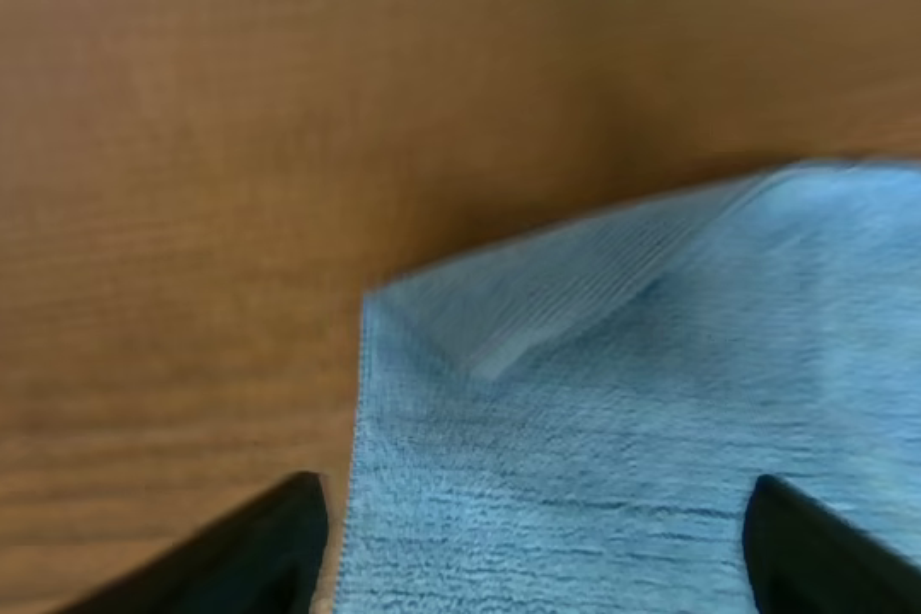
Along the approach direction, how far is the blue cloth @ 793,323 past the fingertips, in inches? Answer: 4 inches
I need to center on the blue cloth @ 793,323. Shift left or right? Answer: Right
